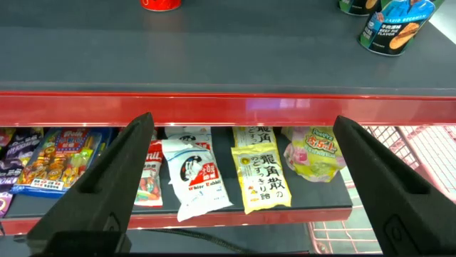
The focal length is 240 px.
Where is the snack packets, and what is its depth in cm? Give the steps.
Pixel: (263, 178)
Edges: (239, 182), (282, 172)
Size in the image = √((282 − 239)² + (182 − 172)²) = 44 px
Real size ≈ 12.0 cm
Distance from the camera = focal length × real size / size in the image = 240 × 12.0 / 44 = 65.5 cm
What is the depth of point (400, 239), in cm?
7.8
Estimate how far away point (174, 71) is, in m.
0.269
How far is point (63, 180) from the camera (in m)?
0.565
